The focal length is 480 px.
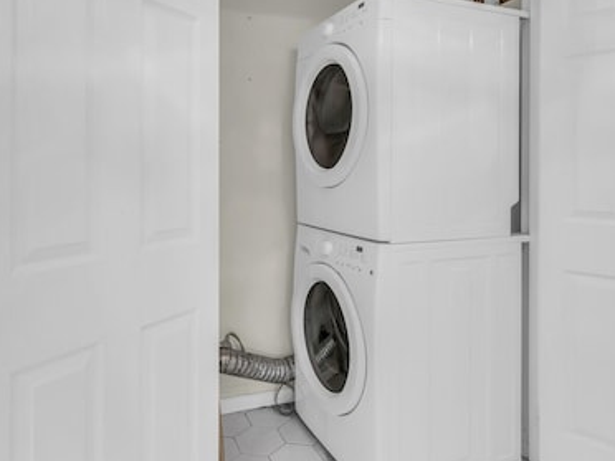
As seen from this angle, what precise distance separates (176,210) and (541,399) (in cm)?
163

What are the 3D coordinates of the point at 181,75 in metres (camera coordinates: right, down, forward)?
(-0.34, -0.41, 1.21)

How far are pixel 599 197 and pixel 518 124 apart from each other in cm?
40

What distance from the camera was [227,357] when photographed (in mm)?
2253

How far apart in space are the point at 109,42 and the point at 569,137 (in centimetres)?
162

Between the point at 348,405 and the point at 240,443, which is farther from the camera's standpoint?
the point at 240,443

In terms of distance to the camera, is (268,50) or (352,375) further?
(268,50)

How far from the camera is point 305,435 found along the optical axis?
7.57 ft

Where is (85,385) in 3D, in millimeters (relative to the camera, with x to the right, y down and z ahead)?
(-493, 339, 1062)

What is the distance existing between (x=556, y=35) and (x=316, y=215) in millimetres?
1167

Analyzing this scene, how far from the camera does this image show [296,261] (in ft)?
7.53

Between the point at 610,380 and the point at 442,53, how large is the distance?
4.28 ft

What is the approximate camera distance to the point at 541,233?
1.93 meters

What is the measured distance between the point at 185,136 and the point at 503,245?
4.36 ft

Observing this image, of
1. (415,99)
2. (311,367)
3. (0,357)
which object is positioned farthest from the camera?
(311,367)

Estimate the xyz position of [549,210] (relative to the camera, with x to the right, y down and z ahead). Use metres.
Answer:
(0.93, -0.09, 1.90)

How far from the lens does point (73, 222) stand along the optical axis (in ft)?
3.25

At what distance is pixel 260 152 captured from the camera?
96.0 inches

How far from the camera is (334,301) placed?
6.69 feet

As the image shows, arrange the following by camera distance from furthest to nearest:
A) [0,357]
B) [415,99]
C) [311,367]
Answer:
[311,367] → [415,99] → [0,357]

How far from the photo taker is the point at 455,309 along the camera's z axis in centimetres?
185

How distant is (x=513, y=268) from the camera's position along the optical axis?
6.48 feet
